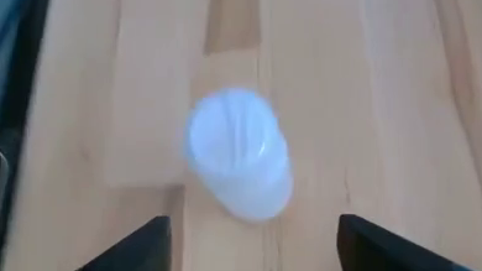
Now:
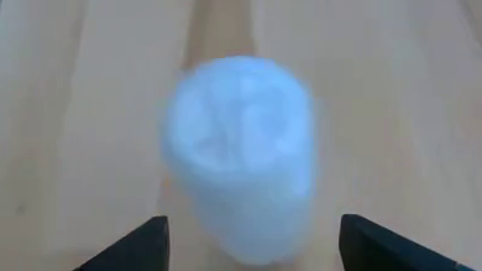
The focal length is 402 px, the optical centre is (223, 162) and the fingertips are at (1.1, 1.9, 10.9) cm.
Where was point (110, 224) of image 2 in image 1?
[152, 167]
